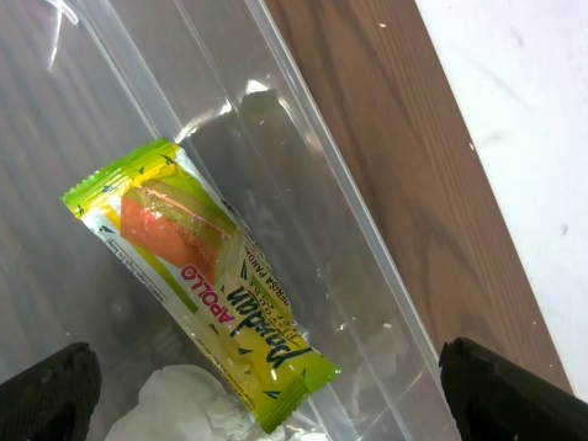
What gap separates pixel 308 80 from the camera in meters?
0.258

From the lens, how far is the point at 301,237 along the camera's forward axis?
8.93 inches

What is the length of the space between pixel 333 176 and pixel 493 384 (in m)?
0.194

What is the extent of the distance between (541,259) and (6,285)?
38.9 centimetres

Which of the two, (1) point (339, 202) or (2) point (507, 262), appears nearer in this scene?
(1) point (339, 202)

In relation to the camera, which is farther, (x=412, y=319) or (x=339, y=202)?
(x=412, y=319)

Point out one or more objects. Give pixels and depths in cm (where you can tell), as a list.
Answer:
- crumpled white napkin [184,412]
- tub [363,259]: 26.9 cm
- yellow-green snack wrapper [196,281]

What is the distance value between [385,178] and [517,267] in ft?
0.571

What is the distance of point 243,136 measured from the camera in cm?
20.1

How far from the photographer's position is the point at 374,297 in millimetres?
270

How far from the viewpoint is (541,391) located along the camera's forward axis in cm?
7.0

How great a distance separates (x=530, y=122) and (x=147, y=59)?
28.1 cm

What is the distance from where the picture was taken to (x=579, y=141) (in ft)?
0.976

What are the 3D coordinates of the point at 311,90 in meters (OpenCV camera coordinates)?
(0.011, -0.084, 0.259)

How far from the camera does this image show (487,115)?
334 millimetres

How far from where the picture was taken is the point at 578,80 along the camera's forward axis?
11.09 inches

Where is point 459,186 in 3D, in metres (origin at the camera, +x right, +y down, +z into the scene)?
(0.134, -0.028, 0.336)

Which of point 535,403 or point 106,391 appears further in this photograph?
point 106,391
